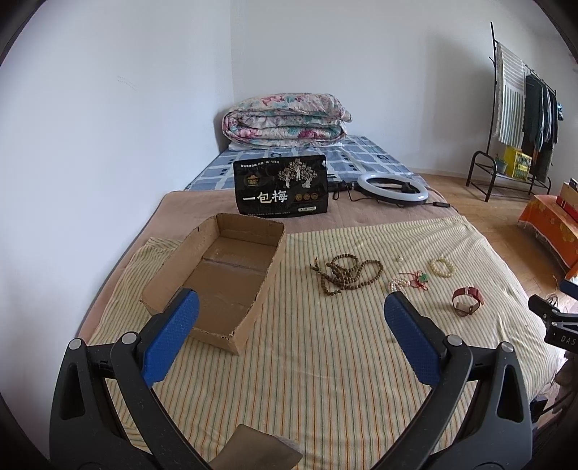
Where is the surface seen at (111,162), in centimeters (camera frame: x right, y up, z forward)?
(-44.1, 16.2, 40.1)

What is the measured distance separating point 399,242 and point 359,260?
0.384ft

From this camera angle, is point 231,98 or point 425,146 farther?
point 425,146

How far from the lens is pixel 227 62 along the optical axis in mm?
1204

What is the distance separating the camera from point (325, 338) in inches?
11.56

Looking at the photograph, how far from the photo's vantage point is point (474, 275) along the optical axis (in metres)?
0.357

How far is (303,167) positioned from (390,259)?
0.990ft

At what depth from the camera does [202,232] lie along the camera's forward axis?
436 mm

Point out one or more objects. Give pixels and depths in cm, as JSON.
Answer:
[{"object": "cardboard box", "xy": [217, 275], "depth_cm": 39.6}]

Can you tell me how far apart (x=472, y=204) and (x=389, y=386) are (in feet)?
5.801

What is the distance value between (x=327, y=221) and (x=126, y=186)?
548 millimetres

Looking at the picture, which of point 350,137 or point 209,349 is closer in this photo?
point 209,349

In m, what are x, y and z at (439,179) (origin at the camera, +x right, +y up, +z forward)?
(1.415, 0.457, 1.725)

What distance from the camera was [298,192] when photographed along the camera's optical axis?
0.562m

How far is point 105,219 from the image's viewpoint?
396mm

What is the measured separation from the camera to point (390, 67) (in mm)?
1311

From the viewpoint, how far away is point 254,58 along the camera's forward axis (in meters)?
1.303
